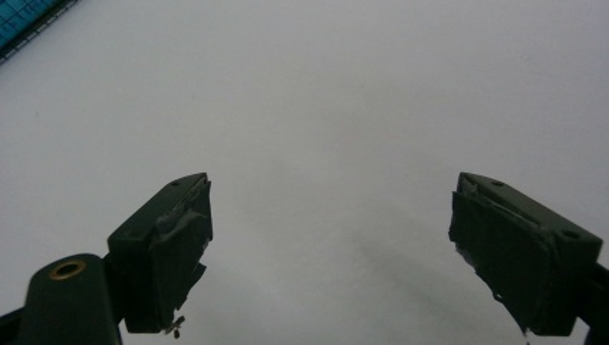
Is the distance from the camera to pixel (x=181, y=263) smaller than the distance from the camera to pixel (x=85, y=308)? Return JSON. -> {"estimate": false}
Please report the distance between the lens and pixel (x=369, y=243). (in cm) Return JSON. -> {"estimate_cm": 15.1}
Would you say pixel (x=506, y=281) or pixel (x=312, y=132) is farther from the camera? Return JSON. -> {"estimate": "pixel (x=312, y=132)"}
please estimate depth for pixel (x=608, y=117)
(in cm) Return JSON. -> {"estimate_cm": 15.5}
